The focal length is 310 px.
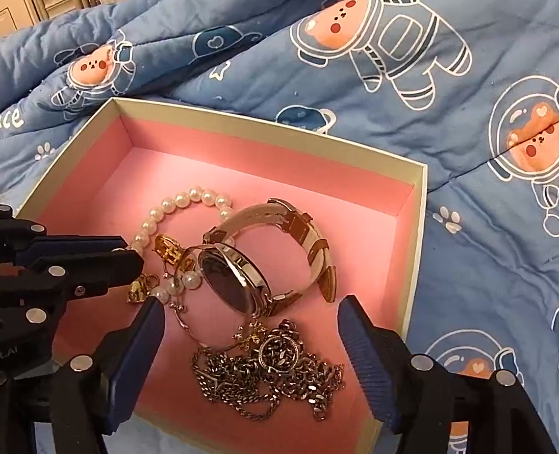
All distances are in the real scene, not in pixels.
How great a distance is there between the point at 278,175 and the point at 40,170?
0.20m

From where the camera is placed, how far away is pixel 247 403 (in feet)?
0.43

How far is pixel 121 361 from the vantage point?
0.07 meters

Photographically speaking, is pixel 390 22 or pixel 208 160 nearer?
pixel 390 22

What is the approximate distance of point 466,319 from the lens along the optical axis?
0.490 ft

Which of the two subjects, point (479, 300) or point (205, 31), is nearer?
point (479, 300)

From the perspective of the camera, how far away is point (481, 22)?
0.12 meters

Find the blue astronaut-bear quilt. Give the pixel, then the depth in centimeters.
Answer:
(506, 93), 13.7 centimeters

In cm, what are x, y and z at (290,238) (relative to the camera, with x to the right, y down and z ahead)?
(0.6, 0.6, 17.8)

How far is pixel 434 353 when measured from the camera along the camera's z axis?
0.14 m

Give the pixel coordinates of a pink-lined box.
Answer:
(403,240)

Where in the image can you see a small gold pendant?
[141, 287]

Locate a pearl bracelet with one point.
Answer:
[174,202]

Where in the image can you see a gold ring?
(168,248)

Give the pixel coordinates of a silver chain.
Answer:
(271, 374)

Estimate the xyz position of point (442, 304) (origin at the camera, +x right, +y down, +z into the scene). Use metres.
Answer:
(0.092, 0.043, 0.154)

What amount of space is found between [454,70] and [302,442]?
208mm

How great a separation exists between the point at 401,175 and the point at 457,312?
0.08 metres

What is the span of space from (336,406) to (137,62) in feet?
0.86

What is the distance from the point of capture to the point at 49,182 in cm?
14.6

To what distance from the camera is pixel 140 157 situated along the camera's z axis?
21.0 cm

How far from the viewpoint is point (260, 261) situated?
0.560 ft

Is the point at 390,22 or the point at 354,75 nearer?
the point at 390,22
